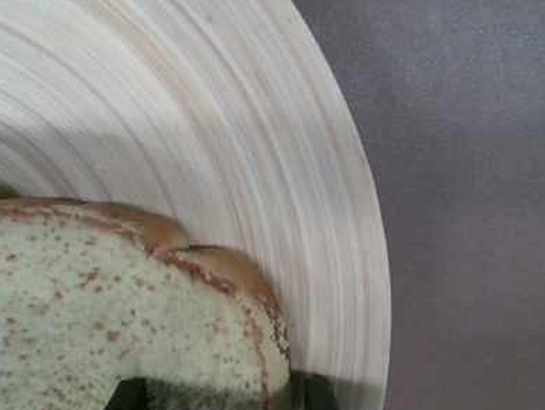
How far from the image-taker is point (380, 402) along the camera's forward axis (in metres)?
0.151

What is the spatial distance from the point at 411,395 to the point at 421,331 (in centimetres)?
2.5

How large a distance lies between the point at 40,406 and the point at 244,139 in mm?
98

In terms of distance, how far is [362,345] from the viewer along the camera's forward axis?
0.151 meters

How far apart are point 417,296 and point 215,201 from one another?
84mm

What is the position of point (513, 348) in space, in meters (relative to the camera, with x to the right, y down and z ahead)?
(0.086, 0.051, 0.197)

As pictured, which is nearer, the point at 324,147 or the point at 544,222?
the point at 324,147

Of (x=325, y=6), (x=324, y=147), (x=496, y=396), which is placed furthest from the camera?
(x=496, y=396)

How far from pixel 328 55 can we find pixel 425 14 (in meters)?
0.034

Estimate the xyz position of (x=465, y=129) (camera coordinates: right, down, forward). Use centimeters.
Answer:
(6.4, -2.5, 18.3)

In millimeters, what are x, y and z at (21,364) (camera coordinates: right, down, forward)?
(-73, 46, 156)

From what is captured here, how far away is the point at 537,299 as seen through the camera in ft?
0.634

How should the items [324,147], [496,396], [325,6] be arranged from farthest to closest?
1. [496,396]
2. [325,6]
3. [324,147]

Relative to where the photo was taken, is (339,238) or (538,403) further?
(538,403)

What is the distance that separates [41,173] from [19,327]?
4.6 centimetres

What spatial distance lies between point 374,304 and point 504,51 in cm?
9.6

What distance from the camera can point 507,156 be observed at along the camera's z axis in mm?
185

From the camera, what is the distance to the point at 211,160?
0.504 ft

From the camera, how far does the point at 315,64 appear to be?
13.6cm

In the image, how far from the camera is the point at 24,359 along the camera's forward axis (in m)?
0.156

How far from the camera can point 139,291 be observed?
15.0 cm

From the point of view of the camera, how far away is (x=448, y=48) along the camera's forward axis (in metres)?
0.179

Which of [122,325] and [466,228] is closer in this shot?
[122,325]
